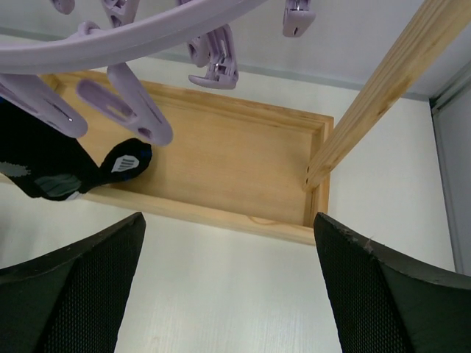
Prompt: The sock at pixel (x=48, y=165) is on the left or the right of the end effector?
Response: left

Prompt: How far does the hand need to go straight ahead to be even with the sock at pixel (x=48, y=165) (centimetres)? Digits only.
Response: 13.1

